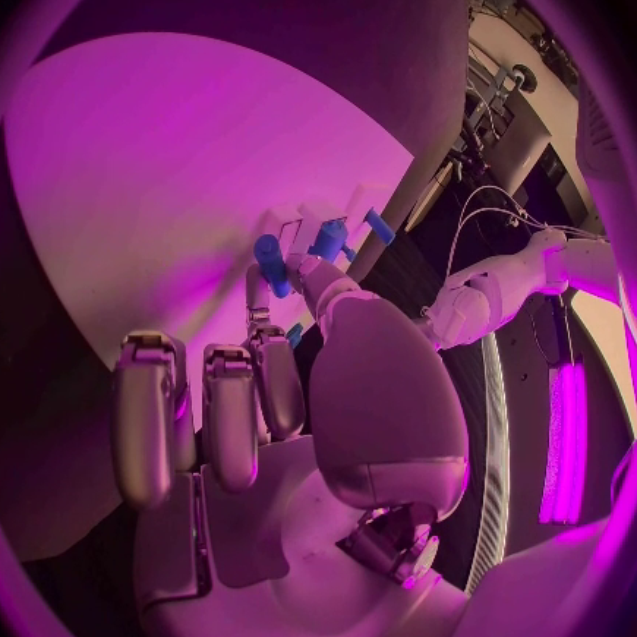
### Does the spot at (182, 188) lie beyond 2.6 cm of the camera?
yes

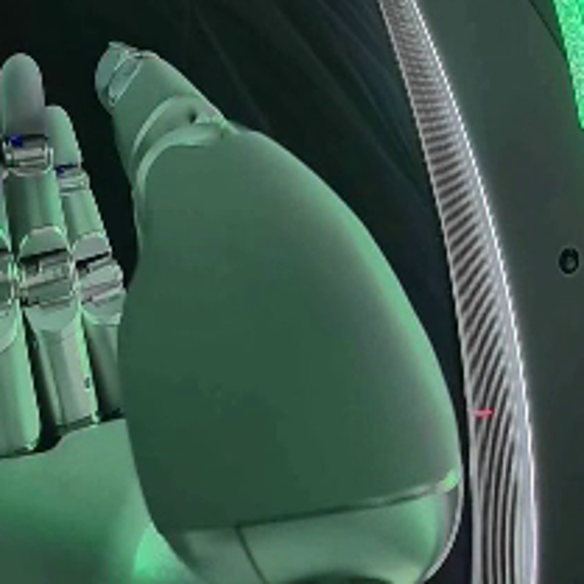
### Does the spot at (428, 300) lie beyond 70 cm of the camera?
yes

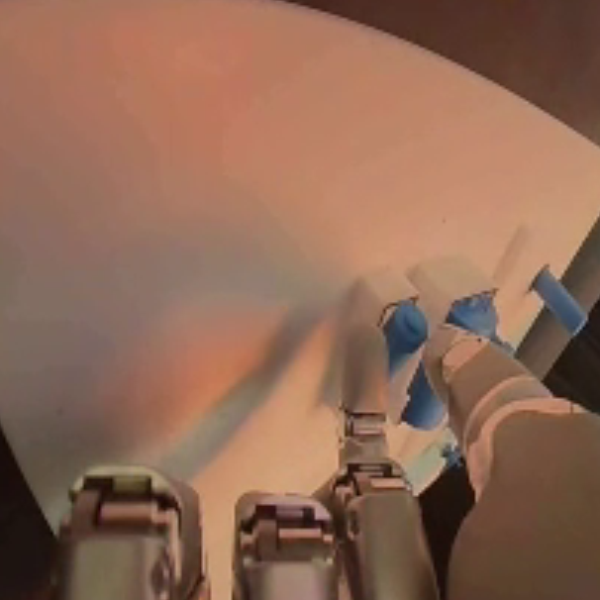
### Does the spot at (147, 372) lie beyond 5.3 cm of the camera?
yes

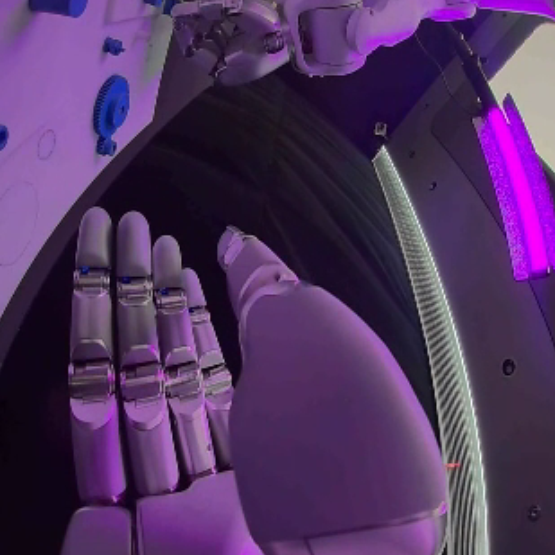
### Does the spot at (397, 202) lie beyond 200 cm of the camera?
yes

